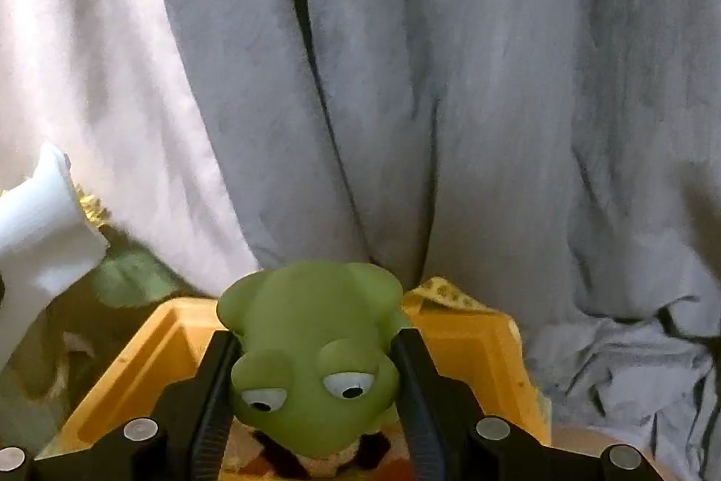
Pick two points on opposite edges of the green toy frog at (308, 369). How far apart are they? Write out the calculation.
True size: about 3.2 cm
Opposite edges: (233, 383), (388, 356)
Apparent size = sqrt((388 - 233)^2 + (383 - 356)^2) = 157 px
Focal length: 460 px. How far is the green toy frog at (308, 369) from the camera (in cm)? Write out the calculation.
Distance = focal length * true size / apparent size = 460 * 3.2 / 157 = 9.4 cm
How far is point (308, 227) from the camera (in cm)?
37.9
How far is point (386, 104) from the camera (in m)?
0.334
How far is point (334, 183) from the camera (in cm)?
35.9
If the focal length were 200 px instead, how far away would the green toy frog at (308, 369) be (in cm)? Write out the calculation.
Distance = focal length * true size / apparent size = 200 * 3.2 / 157 = 4.1 cm
